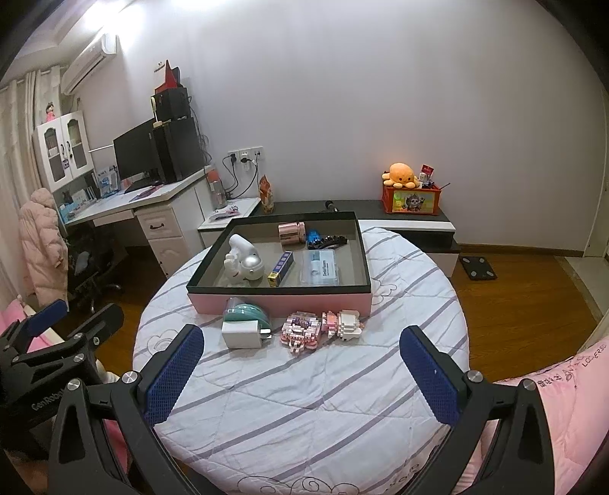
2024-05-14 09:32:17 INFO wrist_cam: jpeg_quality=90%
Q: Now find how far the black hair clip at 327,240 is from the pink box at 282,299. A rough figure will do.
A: 19 cm
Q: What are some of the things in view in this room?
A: A table, an open box, a desk, a monitor, a coat, a plush toy and an air conditioner
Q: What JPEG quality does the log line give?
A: The log line gives a JPEG quality of 90%.
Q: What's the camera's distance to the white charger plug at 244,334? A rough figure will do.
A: 29 cm
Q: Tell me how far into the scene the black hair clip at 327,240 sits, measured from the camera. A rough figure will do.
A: 46 cm
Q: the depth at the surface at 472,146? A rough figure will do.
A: 107 cm
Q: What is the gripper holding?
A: Nothing
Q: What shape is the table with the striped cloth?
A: The table is round.
